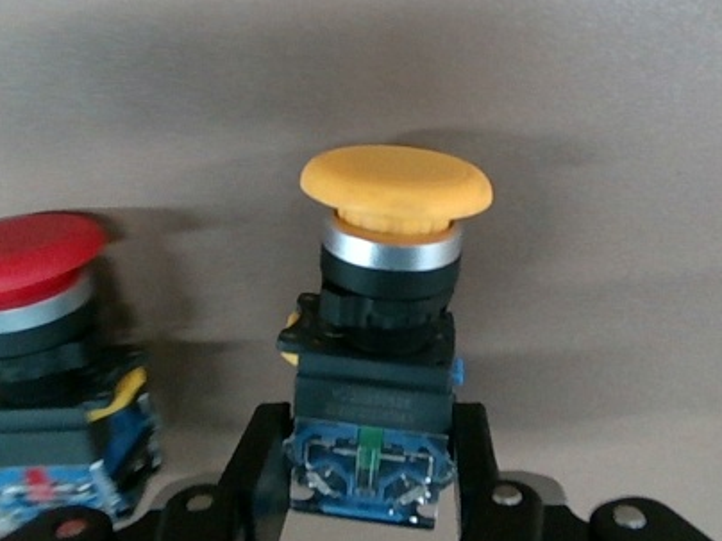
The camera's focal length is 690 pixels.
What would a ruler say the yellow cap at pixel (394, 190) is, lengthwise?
39 mm
